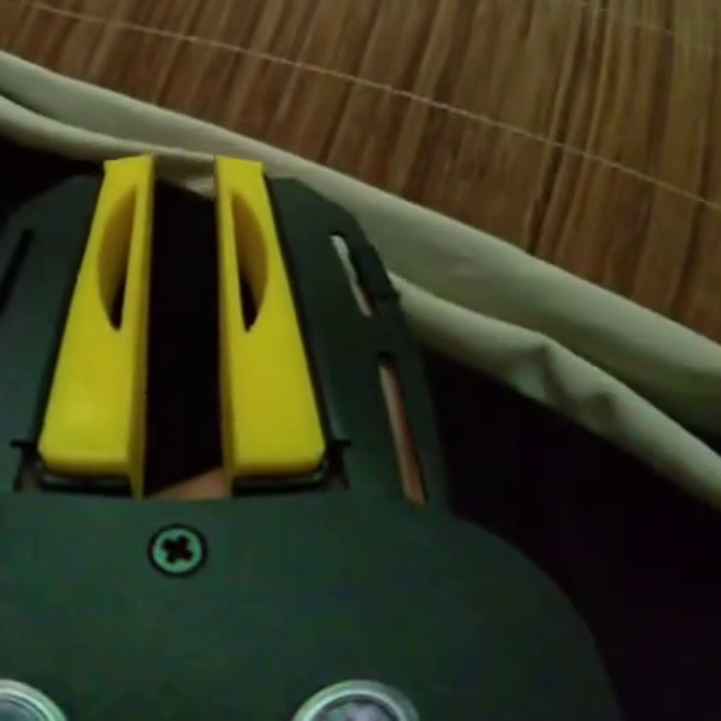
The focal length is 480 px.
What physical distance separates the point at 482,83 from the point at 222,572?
0.563 ft

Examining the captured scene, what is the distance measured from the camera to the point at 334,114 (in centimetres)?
16.3

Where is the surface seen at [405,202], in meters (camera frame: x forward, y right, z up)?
(0.159, 0.017, 0.052)

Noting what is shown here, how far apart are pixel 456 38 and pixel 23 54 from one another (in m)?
0.219

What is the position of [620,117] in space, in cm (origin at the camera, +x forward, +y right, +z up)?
(15.6, 10.2, 7.7)

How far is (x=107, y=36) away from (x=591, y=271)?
9.08 inches

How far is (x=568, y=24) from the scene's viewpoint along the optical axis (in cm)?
15.0

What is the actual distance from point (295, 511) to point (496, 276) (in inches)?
4.66

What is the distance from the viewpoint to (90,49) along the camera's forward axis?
0.164 metres

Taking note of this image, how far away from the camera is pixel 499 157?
0.532 ft

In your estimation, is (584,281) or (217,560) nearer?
(217,560)

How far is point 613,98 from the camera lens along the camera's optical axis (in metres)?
0.154

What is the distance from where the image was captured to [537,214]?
164 millimetres

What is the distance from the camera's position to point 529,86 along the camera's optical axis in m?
0.156

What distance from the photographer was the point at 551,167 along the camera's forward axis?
0.529ft

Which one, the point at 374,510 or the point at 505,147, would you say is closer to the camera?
the point at 374,510

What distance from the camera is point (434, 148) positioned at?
0.536ft

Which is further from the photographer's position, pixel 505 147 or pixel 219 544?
pixel 505 147

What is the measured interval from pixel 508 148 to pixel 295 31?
0.096m

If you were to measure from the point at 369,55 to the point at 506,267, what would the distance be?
93mm

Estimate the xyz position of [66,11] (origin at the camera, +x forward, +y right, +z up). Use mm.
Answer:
(161, -142, 171)
